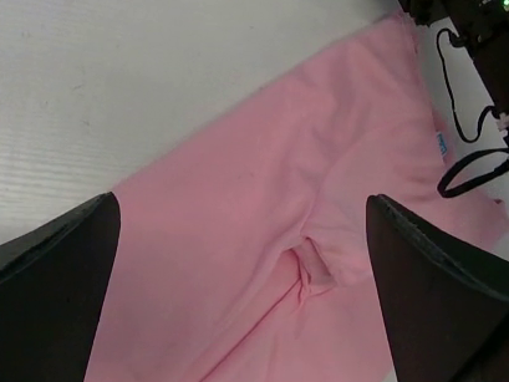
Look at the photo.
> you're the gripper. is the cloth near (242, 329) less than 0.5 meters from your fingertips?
yes
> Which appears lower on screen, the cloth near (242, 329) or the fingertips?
the cloth near (242, 329)
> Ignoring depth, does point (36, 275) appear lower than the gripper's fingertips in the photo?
yes
